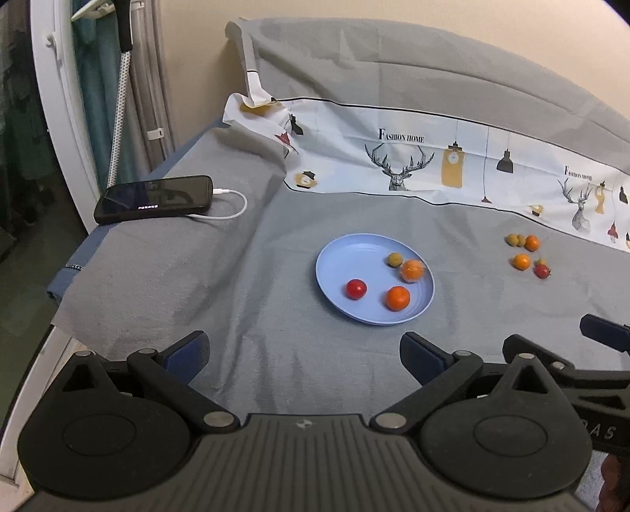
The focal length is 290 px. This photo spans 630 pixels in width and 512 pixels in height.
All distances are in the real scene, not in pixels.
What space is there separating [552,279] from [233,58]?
1064mm

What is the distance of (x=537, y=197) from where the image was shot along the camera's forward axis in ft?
2.04

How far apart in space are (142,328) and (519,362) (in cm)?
27.8

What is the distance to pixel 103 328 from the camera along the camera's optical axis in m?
0.22

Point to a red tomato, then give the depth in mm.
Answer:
(356,289), 431 mm

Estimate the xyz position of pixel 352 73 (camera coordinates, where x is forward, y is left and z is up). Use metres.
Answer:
(0.595, -0.112, 0.459)

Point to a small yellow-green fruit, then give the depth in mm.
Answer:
(394, 259), 488 mm

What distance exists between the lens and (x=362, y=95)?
2.032ft

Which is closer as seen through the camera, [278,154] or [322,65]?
[278,154]

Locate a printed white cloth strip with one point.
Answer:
(453, 165)

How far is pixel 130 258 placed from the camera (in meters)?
0.27

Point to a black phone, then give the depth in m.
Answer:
(153, 199), 0.331 m

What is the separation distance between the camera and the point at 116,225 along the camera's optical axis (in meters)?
0.30

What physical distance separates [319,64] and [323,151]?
0.23 m

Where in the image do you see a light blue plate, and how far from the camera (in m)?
(338, 256), 0.498 m

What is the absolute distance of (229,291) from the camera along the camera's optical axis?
1.363ft

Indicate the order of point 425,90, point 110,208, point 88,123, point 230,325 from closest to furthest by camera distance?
point 110,208
point 230,325
point 425,90
point 88,123

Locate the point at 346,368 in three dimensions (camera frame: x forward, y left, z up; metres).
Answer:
(0.361, -0.051, -0.134)

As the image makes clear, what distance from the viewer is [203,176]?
1.225ft

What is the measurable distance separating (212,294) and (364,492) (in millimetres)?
332

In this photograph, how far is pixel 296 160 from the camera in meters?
0.69

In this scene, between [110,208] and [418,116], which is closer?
[110,208]
